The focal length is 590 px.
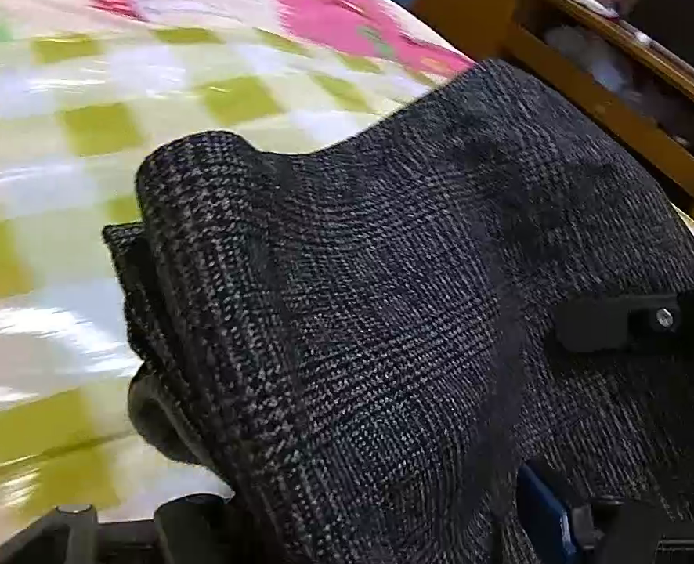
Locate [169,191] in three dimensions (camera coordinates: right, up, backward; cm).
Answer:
(-2.8, 1.5, -9.0)

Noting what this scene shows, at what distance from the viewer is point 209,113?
0.41 meters

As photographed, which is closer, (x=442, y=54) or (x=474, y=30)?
(x=442, y=54)

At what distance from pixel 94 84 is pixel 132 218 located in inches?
5.77

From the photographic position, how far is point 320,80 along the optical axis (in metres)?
0.49

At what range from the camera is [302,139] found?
41.7 cm

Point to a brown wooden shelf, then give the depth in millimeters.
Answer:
[626,48], 1104 millimeters

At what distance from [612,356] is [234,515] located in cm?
11.3

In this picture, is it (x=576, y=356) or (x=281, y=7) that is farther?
(x=281, y=7)

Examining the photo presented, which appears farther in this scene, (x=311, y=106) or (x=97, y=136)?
(x=311, y=106)

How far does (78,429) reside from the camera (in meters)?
0.21

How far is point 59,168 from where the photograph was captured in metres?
0.32

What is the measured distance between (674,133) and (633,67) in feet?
0.60

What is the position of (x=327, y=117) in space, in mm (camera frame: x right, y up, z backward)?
(-17, 128, -446)

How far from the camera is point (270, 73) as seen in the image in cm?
46.4

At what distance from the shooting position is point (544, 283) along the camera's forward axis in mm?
166

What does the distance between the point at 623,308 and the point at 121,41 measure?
44.2cm

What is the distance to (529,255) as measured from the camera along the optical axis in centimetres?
16.8
